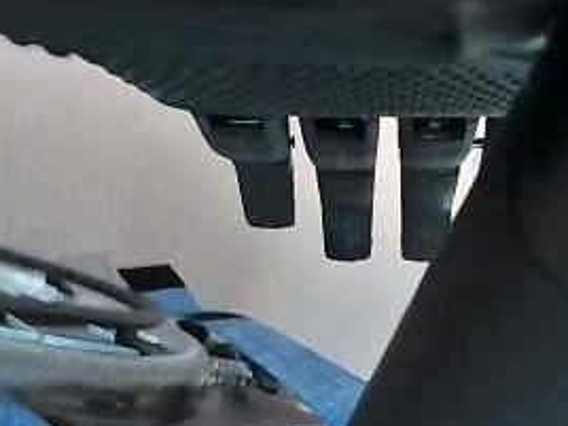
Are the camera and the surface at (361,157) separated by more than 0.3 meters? No
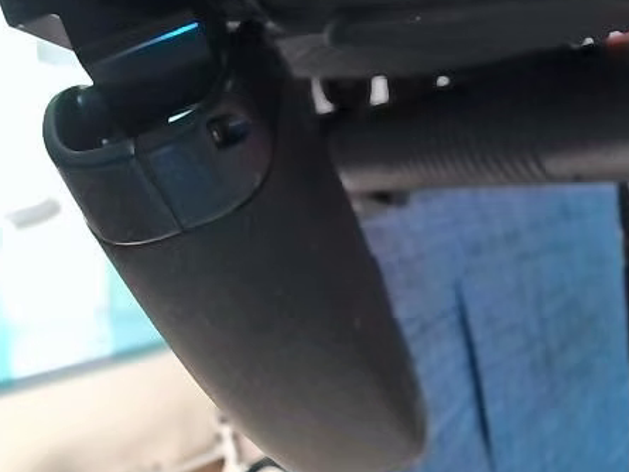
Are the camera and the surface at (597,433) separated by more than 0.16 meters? Yes
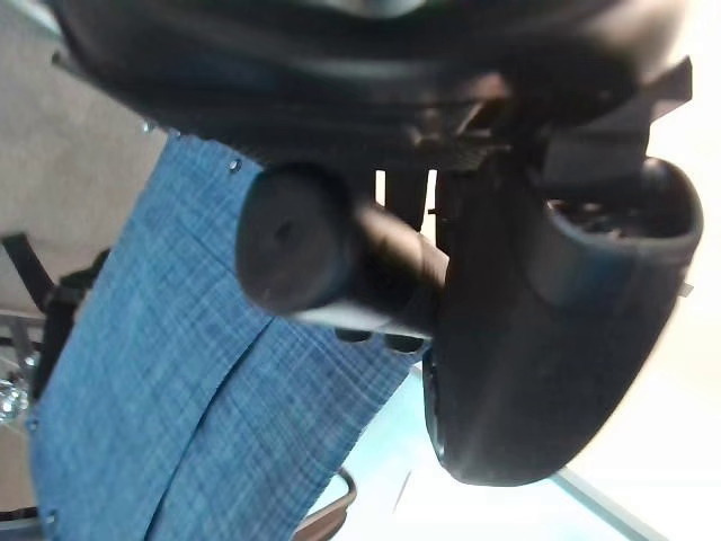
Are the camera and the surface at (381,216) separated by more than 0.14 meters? No
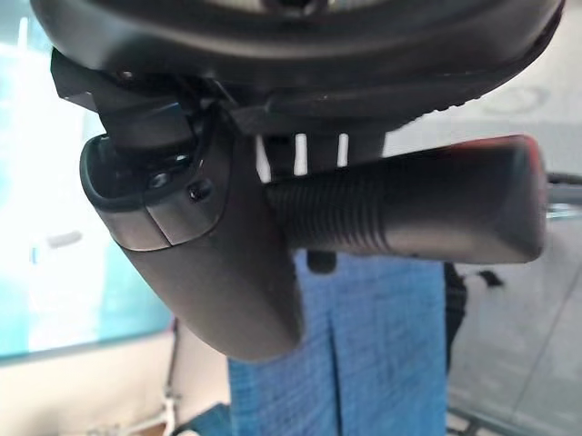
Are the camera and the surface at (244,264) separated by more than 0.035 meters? Yes
